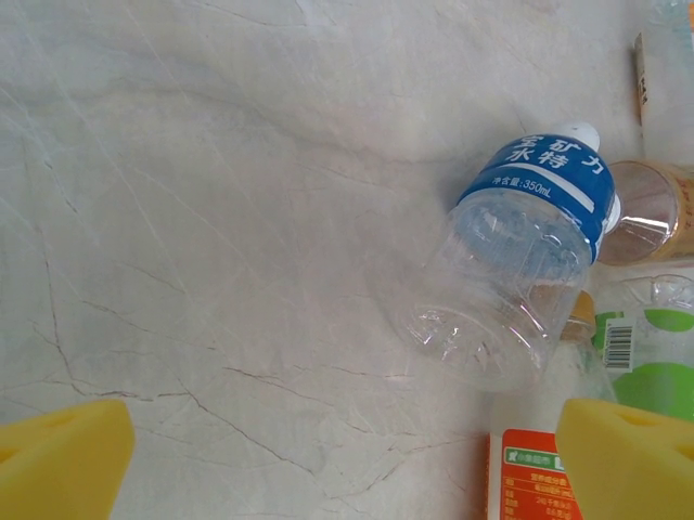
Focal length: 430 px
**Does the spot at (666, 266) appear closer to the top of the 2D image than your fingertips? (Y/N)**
Y

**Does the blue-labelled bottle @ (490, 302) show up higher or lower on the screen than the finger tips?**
higher

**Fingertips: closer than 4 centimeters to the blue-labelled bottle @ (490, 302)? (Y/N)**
N

